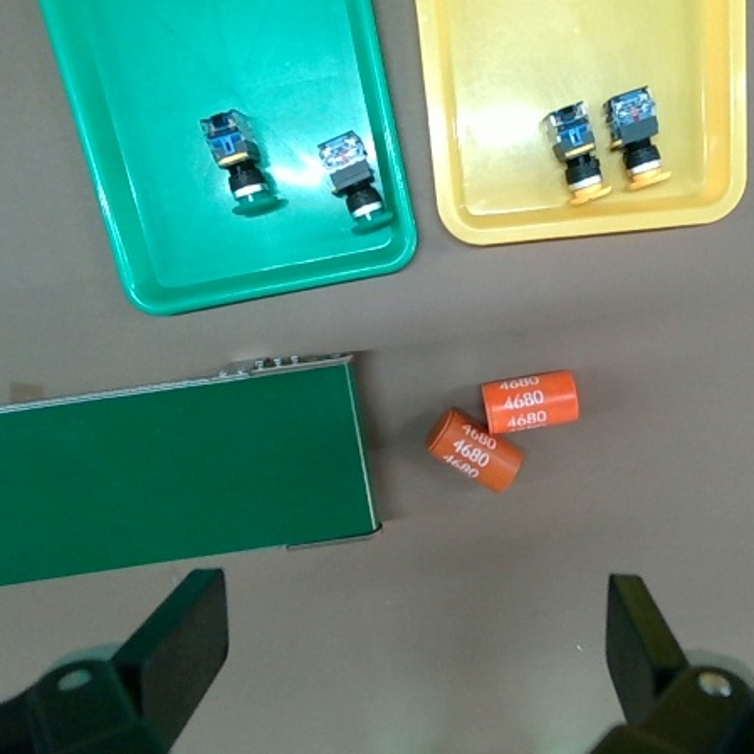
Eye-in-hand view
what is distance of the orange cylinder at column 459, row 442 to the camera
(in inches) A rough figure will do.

23

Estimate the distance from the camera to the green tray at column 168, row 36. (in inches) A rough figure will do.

21

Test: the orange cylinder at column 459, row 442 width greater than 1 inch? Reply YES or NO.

YES

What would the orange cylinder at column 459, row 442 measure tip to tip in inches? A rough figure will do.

3

